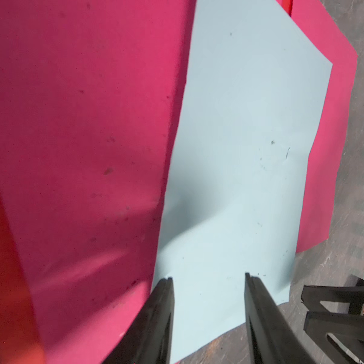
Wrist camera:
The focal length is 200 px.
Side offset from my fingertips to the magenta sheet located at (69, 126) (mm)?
The arm's lateral step to align the jaws with the magenta sheet located at (69, 126) is 48 mm left.
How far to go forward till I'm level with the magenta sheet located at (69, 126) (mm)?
The magenta sheet located at (69, 126) lies ahead of the gripper tips, along the gripper axis, by 9 mm.
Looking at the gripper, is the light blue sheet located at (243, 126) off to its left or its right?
In the photo, the light blue sheet located at (243, 126) is found to the right of the gripper.
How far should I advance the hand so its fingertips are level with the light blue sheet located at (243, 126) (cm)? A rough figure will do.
Measured along the approach axis, the fingertips are short of the light blue sheet located at (243, 126) by 6 cm.
